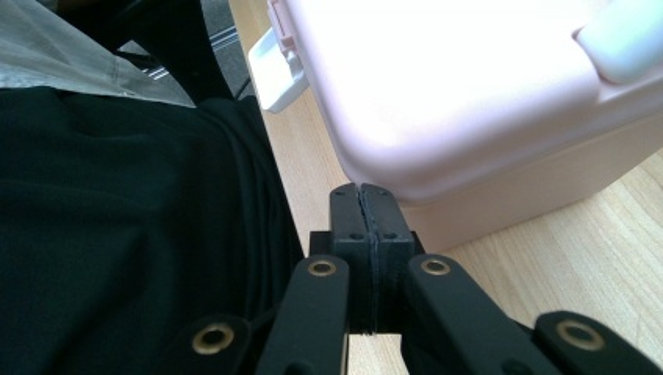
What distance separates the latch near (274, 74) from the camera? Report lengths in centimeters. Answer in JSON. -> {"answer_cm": 17.1}
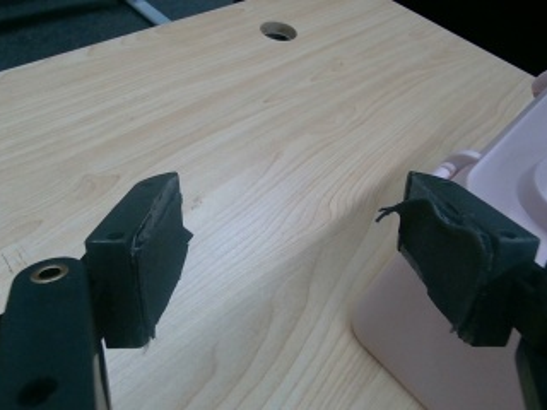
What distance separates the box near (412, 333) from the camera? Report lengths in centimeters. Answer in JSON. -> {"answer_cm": 20.6}
